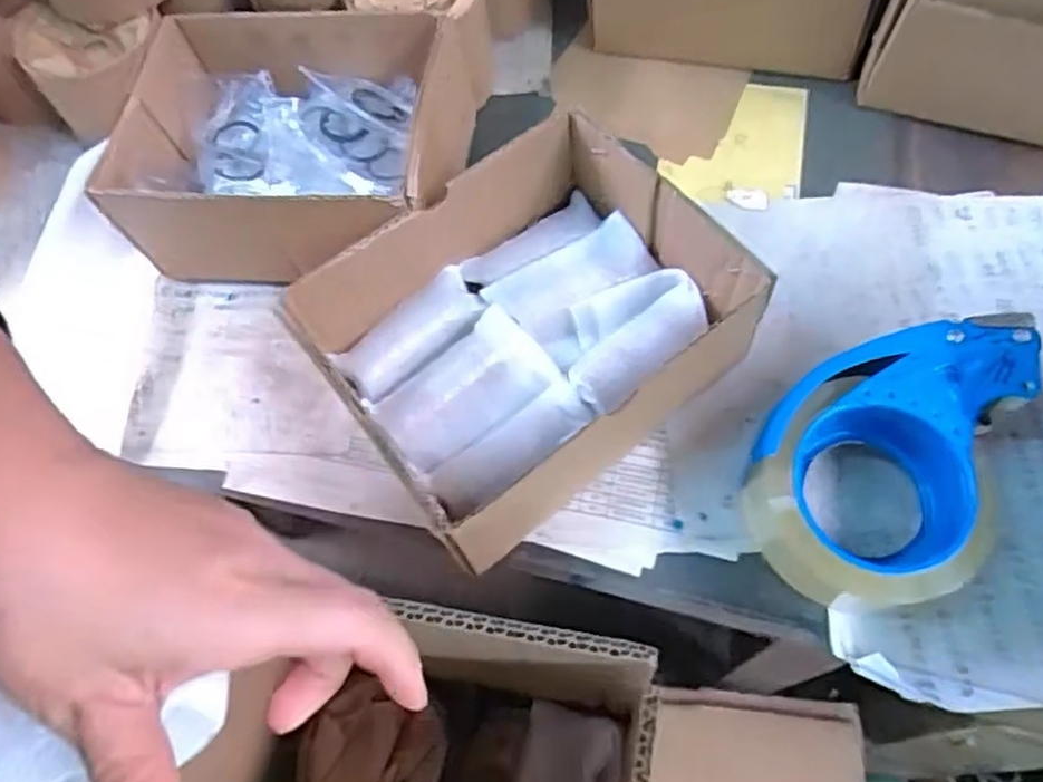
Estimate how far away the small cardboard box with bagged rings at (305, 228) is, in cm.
50.2
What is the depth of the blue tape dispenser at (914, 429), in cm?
40.0
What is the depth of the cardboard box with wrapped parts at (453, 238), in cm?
42.9
